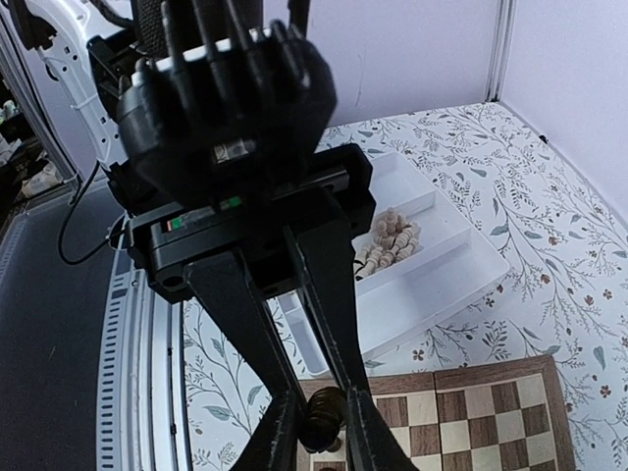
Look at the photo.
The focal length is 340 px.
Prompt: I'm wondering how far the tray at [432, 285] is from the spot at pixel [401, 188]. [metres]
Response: 0.175 m

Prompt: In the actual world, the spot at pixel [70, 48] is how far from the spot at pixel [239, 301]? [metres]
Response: 0.378 m

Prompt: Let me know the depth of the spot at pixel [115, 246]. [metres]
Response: 0.499 m

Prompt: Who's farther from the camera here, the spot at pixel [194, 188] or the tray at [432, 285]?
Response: the tray at [432, 285]

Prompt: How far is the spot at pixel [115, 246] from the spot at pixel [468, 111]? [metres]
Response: 0.748 m

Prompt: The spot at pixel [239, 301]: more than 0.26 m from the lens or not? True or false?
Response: false

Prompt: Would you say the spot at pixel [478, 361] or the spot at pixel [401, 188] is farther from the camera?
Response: the spot at pixel [401, 188]

